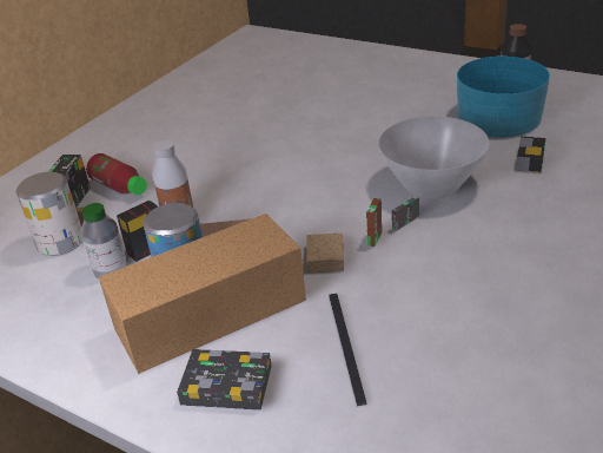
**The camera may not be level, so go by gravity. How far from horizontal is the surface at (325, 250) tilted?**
Around 0 deg.

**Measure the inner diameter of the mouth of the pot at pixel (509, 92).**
Around 0.158 m.

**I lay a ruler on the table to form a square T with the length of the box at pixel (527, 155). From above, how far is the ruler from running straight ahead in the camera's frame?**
Around 72 deg.

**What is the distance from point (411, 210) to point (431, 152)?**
Around 0.167 m.

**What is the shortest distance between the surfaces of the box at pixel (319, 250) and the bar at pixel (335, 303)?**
Around 0.052 m.

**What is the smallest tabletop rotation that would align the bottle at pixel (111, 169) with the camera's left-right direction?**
Around 41 deg.

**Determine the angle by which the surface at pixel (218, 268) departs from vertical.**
Around 90 deg.

